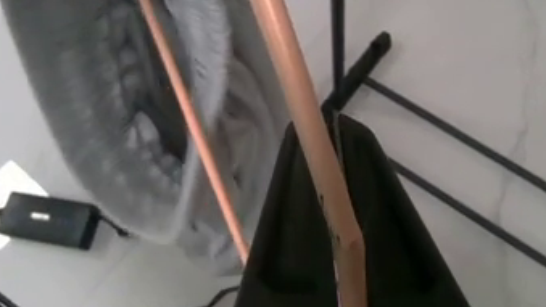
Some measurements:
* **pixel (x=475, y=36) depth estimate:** 127.2 cm.
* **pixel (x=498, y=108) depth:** 119.8 cm.
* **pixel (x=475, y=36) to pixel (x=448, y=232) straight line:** 50.0 cm.
